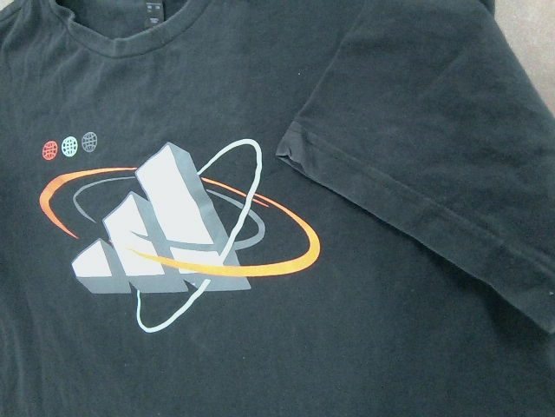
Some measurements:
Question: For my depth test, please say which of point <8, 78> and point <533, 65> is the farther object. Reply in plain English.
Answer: Of point <8, 78> and point <533, 65>, the more distant from the viewpoint is point <8, 78>.

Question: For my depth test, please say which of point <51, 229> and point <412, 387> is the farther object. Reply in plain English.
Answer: Of point <51, 229> and point <412, 387>, the more distant from the viewpoint is point <51, 229>.

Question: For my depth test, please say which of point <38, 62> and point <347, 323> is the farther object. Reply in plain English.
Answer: Of point <38, 62> and point <347, 323>, the more distant from the viewpoint is point <38, 62>.

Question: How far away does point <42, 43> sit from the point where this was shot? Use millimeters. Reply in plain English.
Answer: The picture puts point <42, 43> at a depth of 372 millimetres.

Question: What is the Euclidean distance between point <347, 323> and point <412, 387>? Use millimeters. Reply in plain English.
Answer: The direct distance between point <347, 323> and point <412, 387> works out to 50 millimetres.

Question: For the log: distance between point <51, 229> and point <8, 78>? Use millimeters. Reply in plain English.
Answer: Point <51, 229> and point <8, 78> are 160 millimetres apart.

